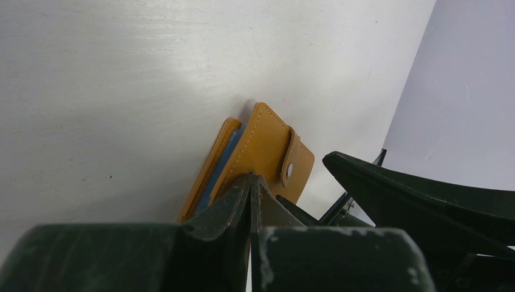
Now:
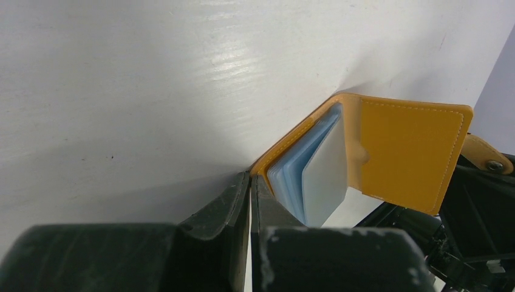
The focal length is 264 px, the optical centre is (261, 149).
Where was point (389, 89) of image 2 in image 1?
[333, 111]
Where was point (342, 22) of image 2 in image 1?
[302, 56]
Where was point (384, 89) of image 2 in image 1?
[329, 112]
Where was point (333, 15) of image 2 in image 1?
[296, 50]
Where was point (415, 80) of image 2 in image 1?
[350, 105]
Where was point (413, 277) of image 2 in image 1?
on the gripper
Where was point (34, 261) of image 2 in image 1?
on the gripper
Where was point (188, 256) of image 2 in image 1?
on the gripper
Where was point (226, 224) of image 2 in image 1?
on the gripper
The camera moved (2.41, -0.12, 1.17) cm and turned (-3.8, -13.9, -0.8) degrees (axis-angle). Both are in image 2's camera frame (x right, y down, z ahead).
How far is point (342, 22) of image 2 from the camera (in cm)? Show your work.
In image 1: (302, 56)
Lens distortion: small
Corrected for the turn = (302, 56) rotated by (3.8, 13.9, 0.8) degrees = (375, 29)
Shift in x = 375 - 342 = 33 px
Pixels from centre = 375 - 261 = 114 px
Depth = (focal length * move right - pixels from centre * move ahead) / shift = (264 * 2.41 - 114 * 1.17) / 33 = (636.24 - 133.38) / 33 = 502.86 / 33 = 15.2 cm
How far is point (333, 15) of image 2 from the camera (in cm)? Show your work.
In image 1: (296, 50)
Lens distortion: small
Corrected for the turn = (296, 50) rotated by (3.8, 13.9, 0.8) degrees = (369, 23)
Shift in x = 369 - 333 = 36 px
Pixels from centre = 369 - 261 = 108 px
Depth = (focal length * move right - pixels from centre * move ahead) / shift = (264 * 2.41 - 108 * 1.17) / 36 = (636.24 - 126.36) / 36 = 509.88 / 36 = 14.2 cm
